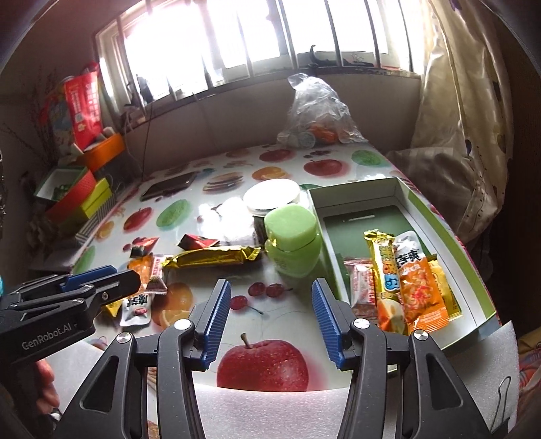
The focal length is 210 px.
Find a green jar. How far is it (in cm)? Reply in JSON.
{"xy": [293, 242], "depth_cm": 19.1}
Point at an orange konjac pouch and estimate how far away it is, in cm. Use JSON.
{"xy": [425, 310], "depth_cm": 13.7}
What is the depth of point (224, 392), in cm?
13.7
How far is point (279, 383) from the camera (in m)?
0.143
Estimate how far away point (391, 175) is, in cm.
33.9
